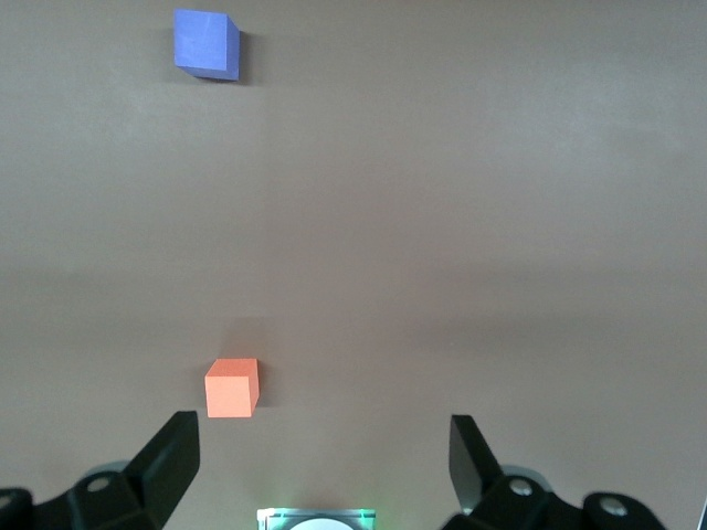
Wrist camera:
(1) Locate an orange block with one point.
Solution: column 230, row 389
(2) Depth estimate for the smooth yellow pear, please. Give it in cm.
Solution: No smooth yellow pear in view, so I can't say.
